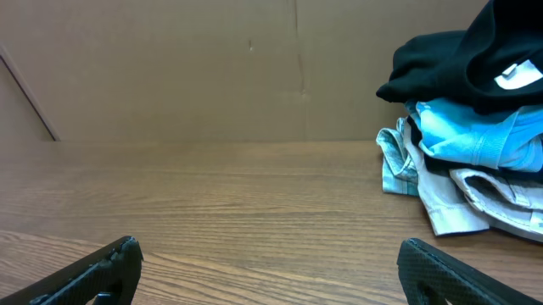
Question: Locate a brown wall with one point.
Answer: (254, 69)

